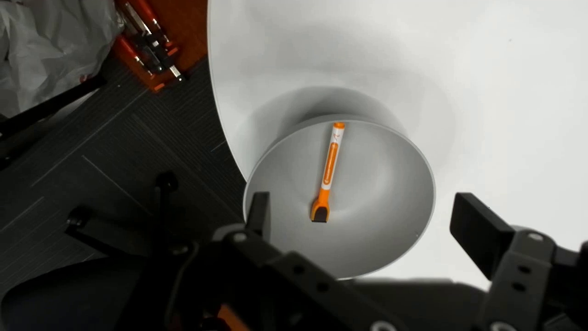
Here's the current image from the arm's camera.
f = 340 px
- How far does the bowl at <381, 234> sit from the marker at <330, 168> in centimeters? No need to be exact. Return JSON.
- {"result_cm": 9}
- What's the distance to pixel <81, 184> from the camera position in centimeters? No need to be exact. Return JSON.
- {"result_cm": 118}
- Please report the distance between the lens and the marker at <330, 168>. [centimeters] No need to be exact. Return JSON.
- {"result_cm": 33}
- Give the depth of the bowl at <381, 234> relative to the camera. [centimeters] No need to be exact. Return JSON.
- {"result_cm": 35}
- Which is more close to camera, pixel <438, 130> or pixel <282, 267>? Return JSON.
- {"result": "pixel <282, 267>"}
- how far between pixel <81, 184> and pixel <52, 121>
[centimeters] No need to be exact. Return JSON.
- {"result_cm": 23}
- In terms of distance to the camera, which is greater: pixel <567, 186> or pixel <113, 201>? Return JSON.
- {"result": "pixel <113, 201>"}
